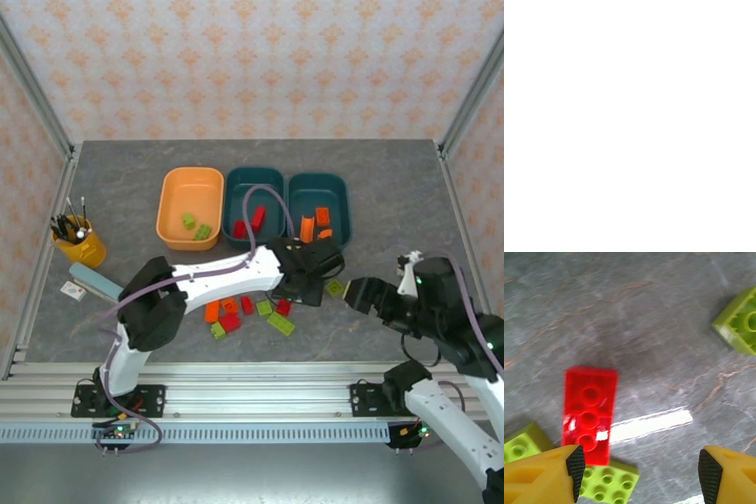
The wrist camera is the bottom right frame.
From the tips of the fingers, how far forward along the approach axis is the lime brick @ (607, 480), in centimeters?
3.7 centimeters
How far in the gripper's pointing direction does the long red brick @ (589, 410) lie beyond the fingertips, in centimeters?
4.0 centimeters
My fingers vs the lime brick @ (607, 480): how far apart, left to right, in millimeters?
Left 25 millimeters
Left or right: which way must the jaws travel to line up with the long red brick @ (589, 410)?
Left
